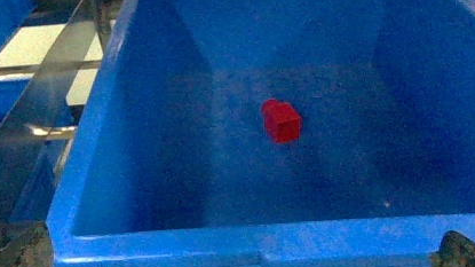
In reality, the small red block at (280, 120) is 0.05 m wide.
